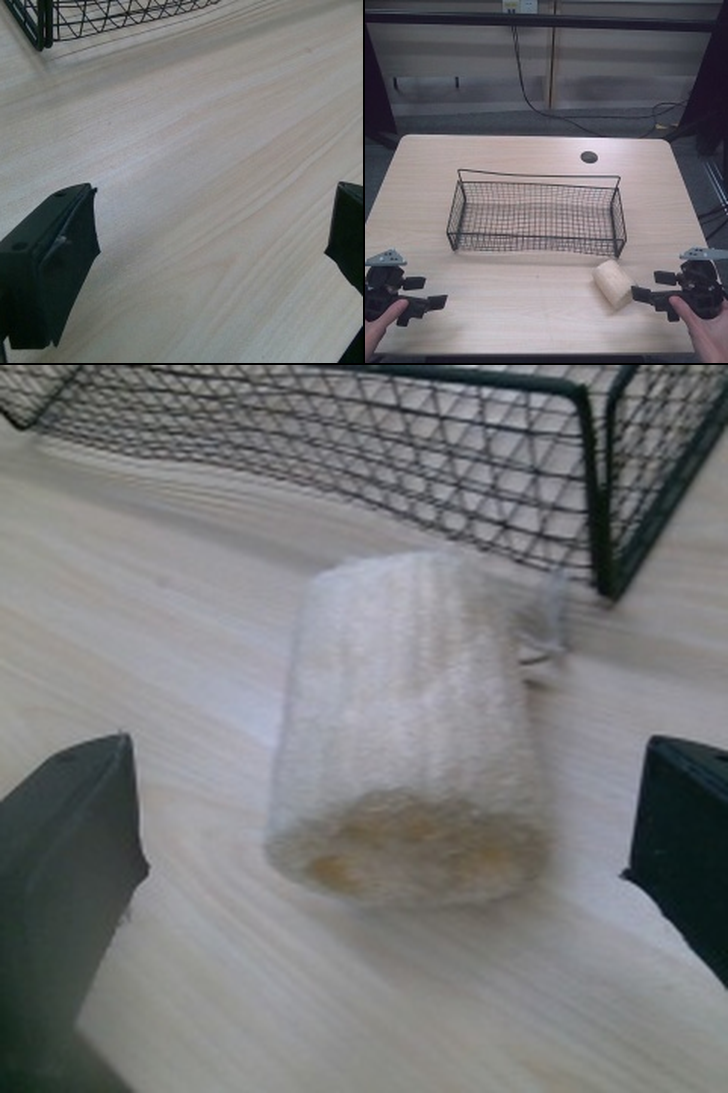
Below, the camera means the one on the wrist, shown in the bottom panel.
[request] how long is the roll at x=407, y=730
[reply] 9cm.
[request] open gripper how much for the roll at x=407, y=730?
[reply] 6cm.
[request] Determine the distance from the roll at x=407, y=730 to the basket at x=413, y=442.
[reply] 17cm.
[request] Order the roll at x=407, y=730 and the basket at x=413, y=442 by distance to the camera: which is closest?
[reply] The roll.
